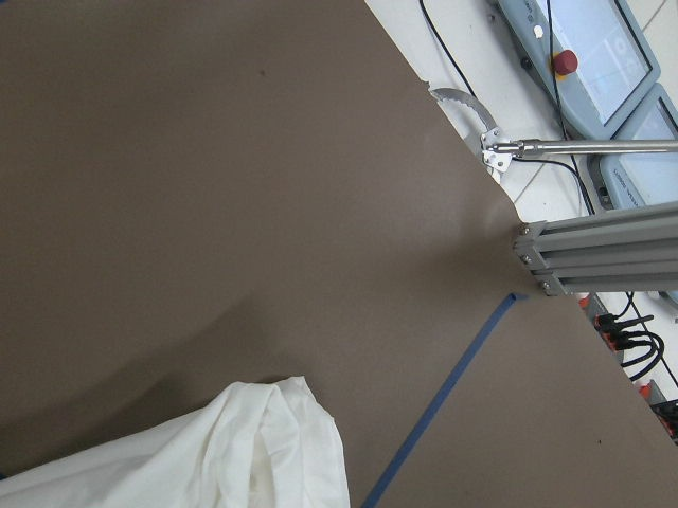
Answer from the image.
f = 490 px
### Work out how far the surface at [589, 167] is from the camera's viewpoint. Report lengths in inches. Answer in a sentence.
The surface at [589, 167] sits about 26.4 inches away.

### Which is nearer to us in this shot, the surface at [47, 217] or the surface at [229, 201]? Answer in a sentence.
Pretty sure it's the surface at [47, 217].

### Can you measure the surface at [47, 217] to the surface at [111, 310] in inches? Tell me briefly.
Close to 2.5 inches.

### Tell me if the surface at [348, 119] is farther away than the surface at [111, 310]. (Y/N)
Y

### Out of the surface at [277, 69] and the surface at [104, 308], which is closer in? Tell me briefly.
The surface at [104, 308].

